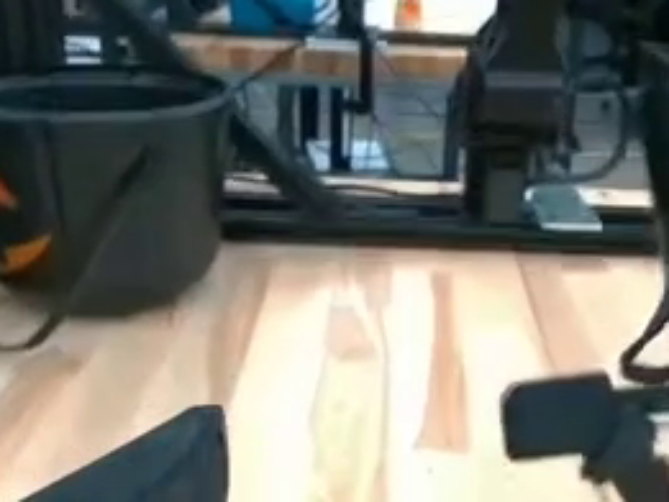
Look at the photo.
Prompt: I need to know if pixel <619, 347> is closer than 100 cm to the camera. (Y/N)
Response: Y

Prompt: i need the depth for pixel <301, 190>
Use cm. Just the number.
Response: 68.4

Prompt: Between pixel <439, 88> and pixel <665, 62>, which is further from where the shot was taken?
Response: pixel <439, 88>

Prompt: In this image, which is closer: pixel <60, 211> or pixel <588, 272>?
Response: pixel <60, 211>

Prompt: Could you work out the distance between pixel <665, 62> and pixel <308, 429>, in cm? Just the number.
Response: 25.6

